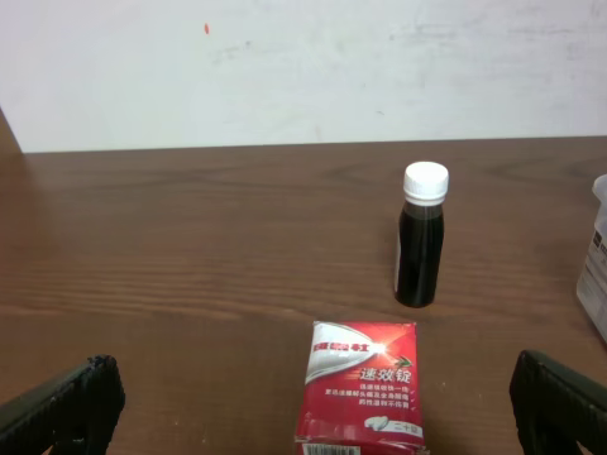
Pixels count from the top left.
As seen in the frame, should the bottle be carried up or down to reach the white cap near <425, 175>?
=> Up.
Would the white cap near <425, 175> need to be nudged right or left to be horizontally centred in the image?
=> Left.
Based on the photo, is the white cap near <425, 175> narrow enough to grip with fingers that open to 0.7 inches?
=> No.
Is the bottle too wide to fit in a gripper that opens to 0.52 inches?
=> Yes.
